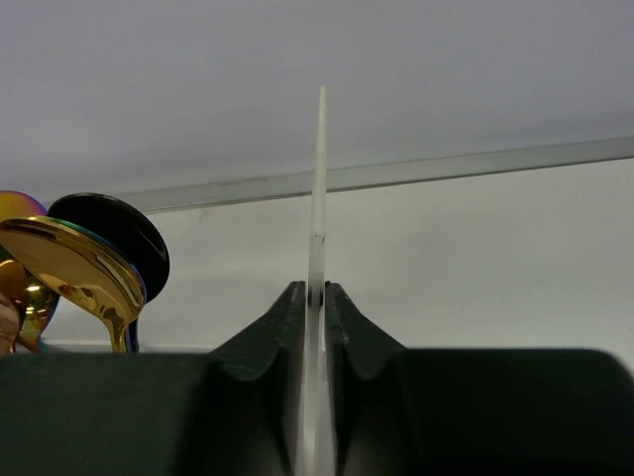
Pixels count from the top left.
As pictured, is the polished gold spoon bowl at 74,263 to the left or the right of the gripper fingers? Left.
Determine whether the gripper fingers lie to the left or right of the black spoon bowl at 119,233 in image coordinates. Right.
